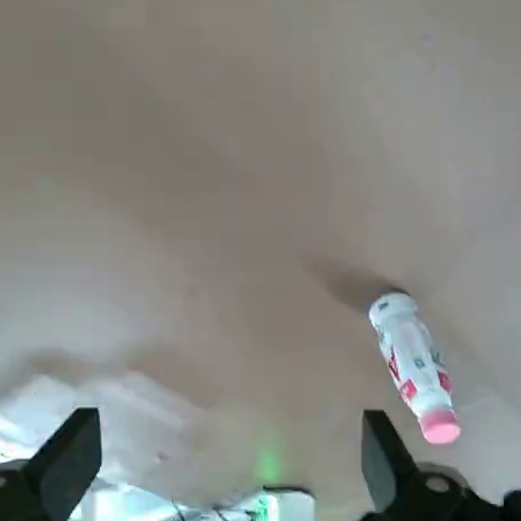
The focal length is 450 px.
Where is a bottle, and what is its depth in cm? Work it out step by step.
Pixel: (412, 367)
Endpoints: (383, 294), (451, 442)
Size in pixels = √((451 − 383)² + (442 − 294)²) = 163 px
Actual size ≈ 20.3 cm
Distance = focal length × actual size ÷ size in pixels = 450 × 20.3 ÷ 163 = 56.0 cm
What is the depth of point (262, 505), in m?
1.092
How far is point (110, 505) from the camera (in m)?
1.020
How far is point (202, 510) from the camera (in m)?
1.104
